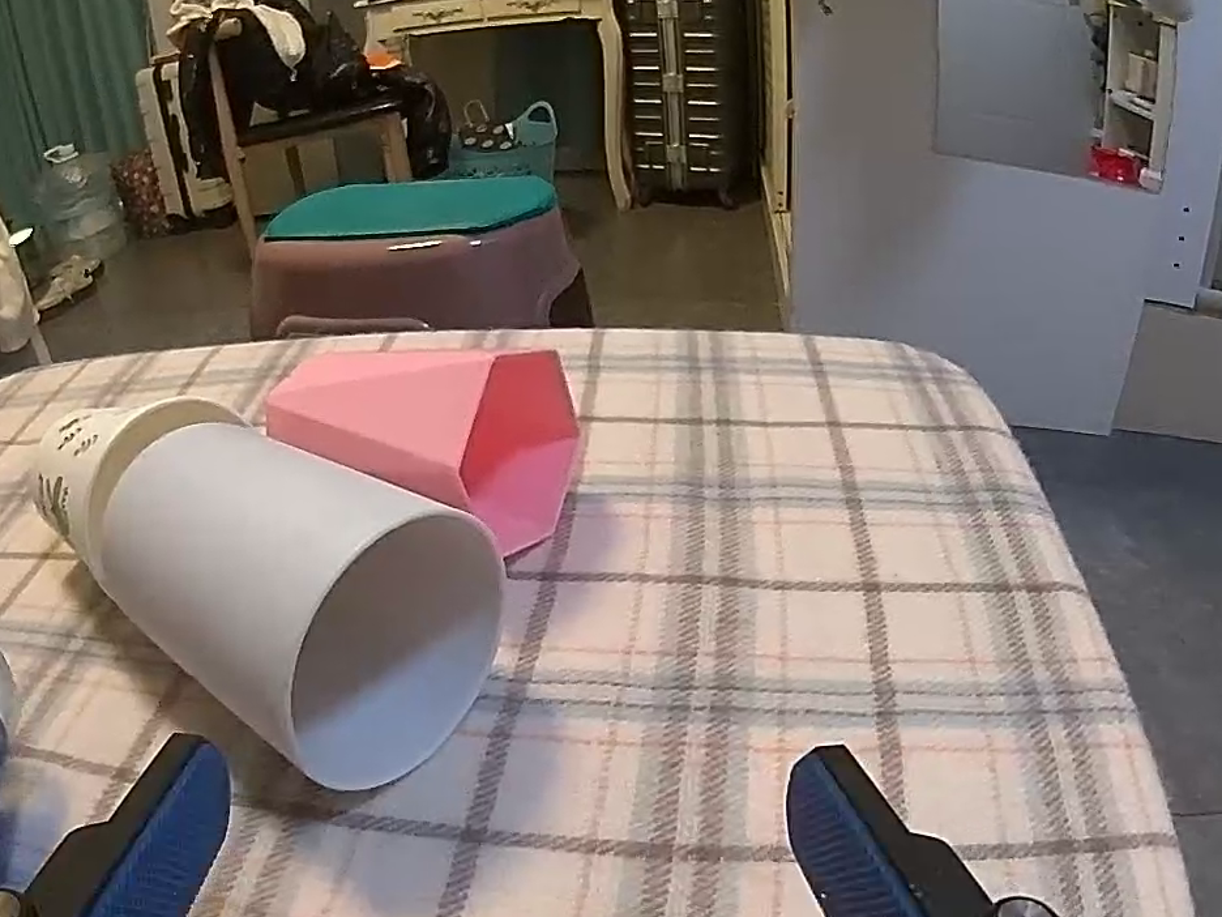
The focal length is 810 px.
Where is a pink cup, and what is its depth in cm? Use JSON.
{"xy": [461, 436], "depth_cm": 22.0}
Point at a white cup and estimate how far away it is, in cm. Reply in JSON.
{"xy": [304, 619], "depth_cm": 15.4}
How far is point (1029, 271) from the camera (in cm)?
98.9
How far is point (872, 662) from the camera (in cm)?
20.6
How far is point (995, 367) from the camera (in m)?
1.106
